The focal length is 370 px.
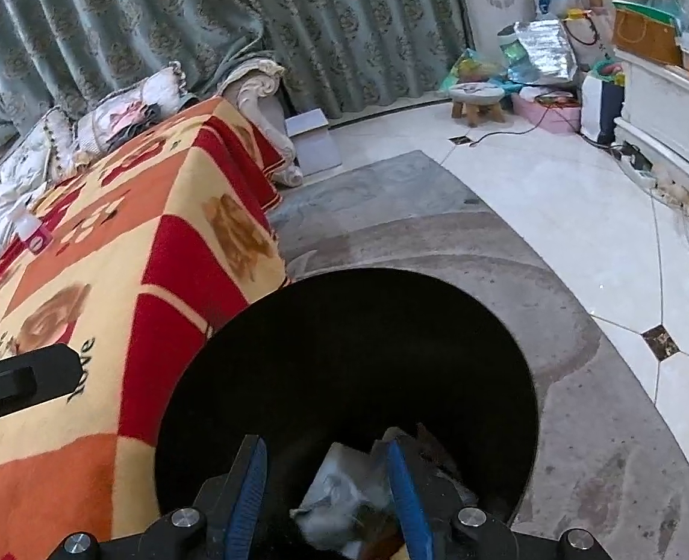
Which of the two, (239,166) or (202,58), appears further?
(202,58)

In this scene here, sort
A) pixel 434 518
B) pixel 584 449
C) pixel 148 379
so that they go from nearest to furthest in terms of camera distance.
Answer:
pixel 434 518 < pixel 148 379 < pixel 584 449

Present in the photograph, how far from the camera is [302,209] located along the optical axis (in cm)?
130.0

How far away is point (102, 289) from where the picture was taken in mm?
303

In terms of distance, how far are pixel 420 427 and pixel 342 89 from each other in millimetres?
2067

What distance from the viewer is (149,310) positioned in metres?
0.266

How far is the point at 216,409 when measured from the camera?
223 millimetres

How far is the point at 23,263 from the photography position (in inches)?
20.30

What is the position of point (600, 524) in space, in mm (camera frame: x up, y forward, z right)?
(-369, 406, 439)

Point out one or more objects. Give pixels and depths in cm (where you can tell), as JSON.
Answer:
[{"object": "grey rug", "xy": [588, 407], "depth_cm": 56.3}, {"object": "bin", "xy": [347, 335], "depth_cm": 26.2}, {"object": "trash", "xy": [341, 498]}]

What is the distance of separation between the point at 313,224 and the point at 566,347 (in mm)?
834

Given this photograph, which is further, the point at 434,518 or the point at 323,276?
the point at 323,276

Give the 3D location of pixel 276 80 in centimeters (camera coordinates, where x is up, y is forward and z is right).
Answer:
(73.3, 119.1, -22.7)

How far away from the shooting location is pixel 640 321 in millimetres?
659

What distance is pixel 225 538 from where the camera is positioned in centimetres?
6.2

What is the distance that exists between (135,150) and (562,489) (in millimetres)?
1133

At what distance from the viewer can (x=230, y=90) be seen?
1161 mm

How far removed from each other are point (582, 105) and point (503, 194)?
79.5cm
